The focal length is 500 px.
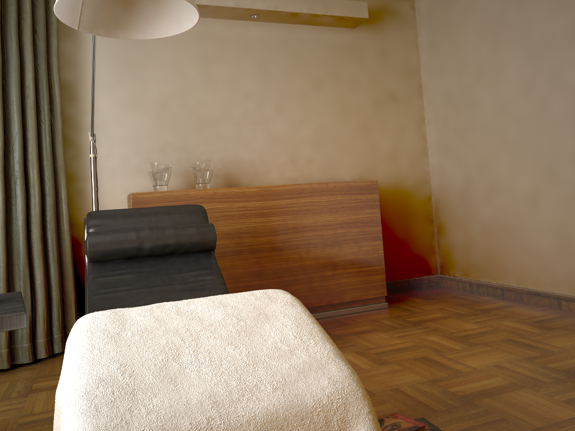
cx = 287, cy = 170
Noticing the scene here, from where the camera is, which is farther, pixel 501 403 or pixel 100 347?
pixel 501 403

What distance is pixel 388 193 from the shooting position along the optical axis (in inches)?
159

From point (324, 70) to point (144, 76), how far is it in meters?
1.39

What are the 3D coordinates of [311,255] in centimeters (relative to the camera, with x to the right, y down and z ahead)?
(16, 56, 328)

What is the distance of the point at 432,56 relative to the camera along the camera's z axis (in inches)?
163

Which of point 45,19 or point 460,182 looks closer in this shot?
point 45,19

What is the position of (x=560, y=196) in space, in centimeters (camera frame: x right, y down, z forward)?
(168, 16, 305)

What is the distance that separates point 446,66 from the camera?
3.97 m

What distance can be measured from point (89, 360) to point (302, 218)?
2.27 meters

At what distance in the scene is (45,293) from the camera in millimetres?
2761

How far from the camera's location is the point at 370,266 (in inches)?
135

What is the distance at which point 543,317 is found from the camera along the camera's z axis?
2908 mm

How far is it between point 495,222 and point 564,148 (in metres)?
0.76

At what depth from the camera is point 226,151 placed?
359cm

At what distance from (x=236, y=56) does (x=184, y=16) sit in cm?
194

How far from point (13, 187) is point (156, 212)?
92 centimetres

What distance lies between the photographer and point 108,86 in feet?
11.0

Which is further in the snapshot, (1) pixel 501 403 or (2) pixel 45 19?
(2) pixel 45 19

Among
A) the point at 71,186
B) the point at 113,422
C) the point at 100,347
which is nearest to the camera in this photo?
the point at 113,422

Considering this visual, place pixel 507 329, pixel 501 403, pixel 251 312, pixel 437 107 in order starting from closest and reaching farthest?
pixel 251 312, pixel 501 403, pixel 507 329, pixel 437 107

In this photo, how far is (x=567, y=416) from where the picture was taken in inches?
64.6

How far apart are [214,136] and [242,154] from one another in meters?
0.25

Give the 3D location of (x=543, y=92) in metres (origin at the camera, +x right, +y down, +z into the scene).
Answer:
(1.62, -0.49, 3.13)
